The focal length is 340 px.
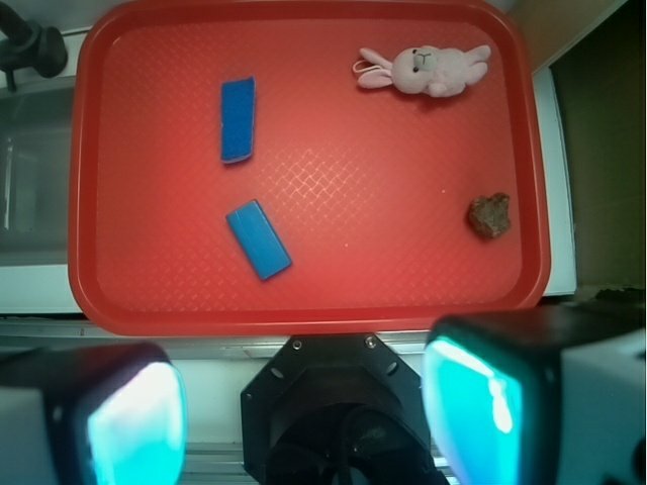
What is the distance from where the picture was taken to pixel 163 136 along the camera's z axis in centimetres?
29.1

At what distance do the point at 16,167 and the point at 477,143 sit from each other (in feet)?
1.403

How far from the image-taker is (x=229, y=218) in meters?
0.279

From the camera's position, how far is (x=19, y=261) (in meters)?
0.284

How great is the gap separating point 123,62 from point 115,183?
11.6 cm

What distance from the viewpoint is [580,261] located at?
290 mm

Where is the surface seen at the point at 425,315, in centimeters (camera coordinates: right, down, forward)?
(9.8, 5.7, 27.5)

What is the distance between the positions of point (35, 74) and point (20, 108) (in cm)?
3.7

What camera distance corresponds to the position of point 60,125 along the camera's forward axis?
29.1 cm

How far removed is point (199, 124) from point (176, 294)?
0.150 meters

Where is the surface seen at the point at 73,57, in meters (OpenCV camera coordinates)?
(-0.224, -0.183, 0.295)

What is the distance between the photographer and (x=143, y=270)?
0.283m

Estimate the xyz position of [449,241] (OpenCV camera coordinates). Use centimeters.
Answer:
(12.5, -0.5, 29.1)

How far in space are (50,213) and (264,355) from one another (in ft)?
0.757

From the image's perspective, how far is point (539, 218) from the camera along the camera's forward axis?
0.920ft

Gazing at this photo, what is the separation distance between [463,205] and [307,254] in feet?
0.475

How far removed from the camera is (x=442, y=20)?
0.302 m

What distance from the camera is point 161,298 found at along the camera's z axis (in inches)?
11.12
